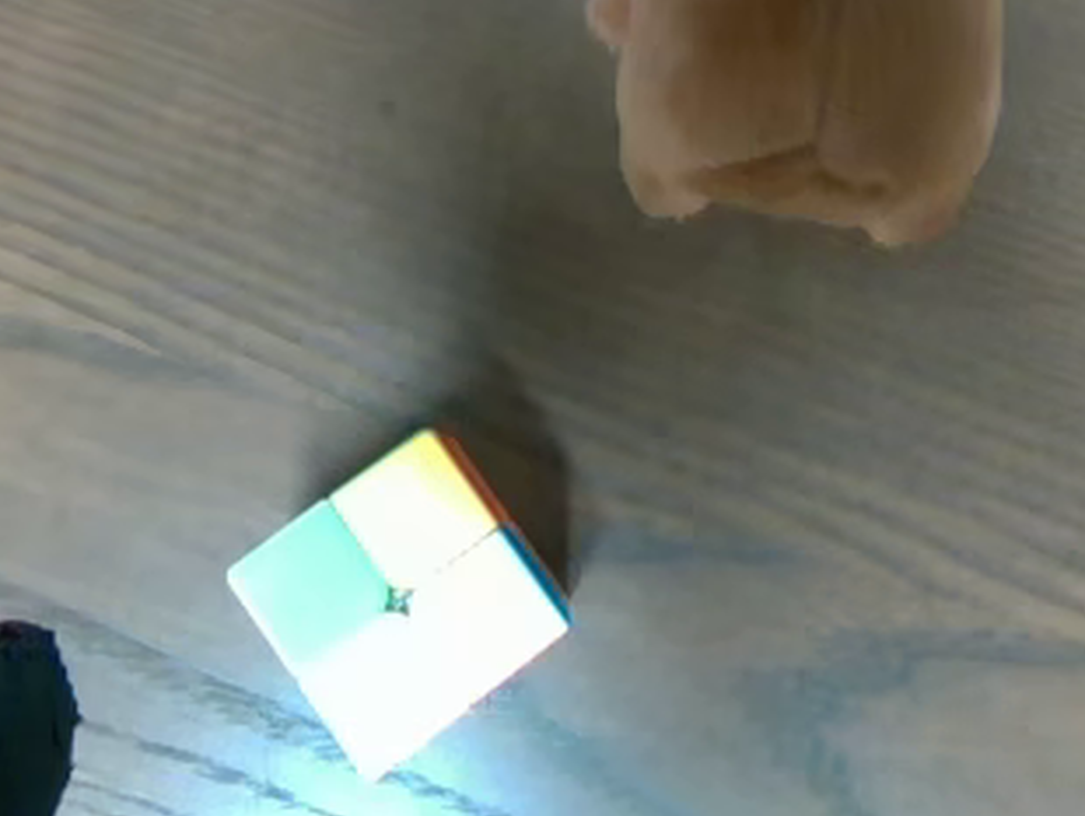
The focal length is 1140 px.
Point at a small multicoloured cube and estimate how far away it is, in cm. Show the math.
Position in the image: (397, 593)
Edges: (294, 678), (508, 526)
Size in pixels = √((508 - 294)² + (678 - 526)²) = 262 px
Actual size ≈ 5.0 cm
Depth = focal length · actual size / size in pixels = 1140 · 5.0 / 262 = 21.8 cm
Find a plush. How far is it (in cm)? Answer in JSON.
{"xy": [796, 19], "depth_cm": 22.3}
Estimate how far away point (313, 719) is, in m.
0.268
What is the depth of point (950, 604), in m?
0.276
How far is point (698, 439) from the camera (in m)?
0.281
